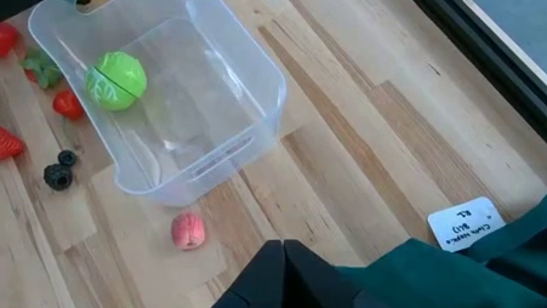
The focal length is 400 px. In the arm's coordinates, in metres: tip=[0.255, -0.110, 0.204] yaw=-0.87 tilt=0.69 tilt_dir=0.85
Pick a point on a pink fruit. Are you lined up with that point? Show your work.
Pink fruit: at (187, 232)
Where the gripper would land if lowered vertically: (293, 299)
Error right in the image ≈ -0.085 m
Error up in the image ≈ 0.055 m
Image right, in the arm's axes = (cos(yaw), sin(yaw)) = (cos(-0.87), sin(-0.87)) = (0.645, -0.764)
Image up, in the arm's axes = (-sin(yaw), cos(yaw)) = (0.764, 0.645)
Move = error right * image right + error up * image up = -0.085 * (0.645, -0.764) + 0.055 * (0.764, 0.645) = (-0.013, 0.100) m
New position = tip + move = (0.255, -0.110) + (-0.013, 0.100) = (0.242, -0.010) m
Length of the move = sqrt((-0.013)^2 + 0.100^2) = 0.101 m
Lined up (within 0.02 m)? 0.101 >= 0.02, so no
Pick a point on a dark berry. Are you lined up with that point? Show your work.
Dark berry: at (61, 177)
Where the gripper would land if lowered vertically: (293, 299)
Error right in the image ≈ -0.207 m
Error up in the image ≈ 0.109 m
Image right, in the arm's axes = (cos(yaw), sin(yaw)) = (cos(-0.87), sin(-0.87)) = (0.645, -0.764)
Image up, in the arm's axes = (-sin(yaw), cos(yaw)) = (0.764, 0.645)
Move = error right * image right + error up * image up = -0.207 * (0.645, -0.764) + 0.109 * (0.764, 0.645) = (-0.050, 0.228) m
New position = tip + move = (0.255, -0.110) + (-0.050, 0.228) = (0.205, 0.118) m
Length of the move = sqrt((-0.050)^2 + 0.228^2) = 0.233 m
Lined up (within 0.02 m)? 0.233 >= 0.02, so no
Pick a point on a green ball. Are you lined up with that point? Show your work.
Green ball: at (117, 78)
Where the gripper would land if lowered vertically: (293, 299)
Error right in the image ≈ -0.150 m
Error up in the image ≈ 0.192 m
Image right, in the arm's axes = (cos(yaw), sin(yaw)) = (cos(-0.87), sin(-0.87)) = (0.645, -0.764)
Image up, in the arm's axes = (-sin(yaw), cos(yaw)) = (0.764, 0.645)
Move = error right * image right + error up * image up = -0.150 * (0.645, -0.764) + 0.192 * (0.764, 0.645) = (0.050, 0.238) m
New position = tip + move = (0.255, -0.110) + (0.050, 0.238) = (0.305, 0.128) m
Length of the move = sqrt(0.050^2 + 0.238^2) = 0.243 m
Lined up (within 0.02 m)? 0.243 >= 0.02, so no
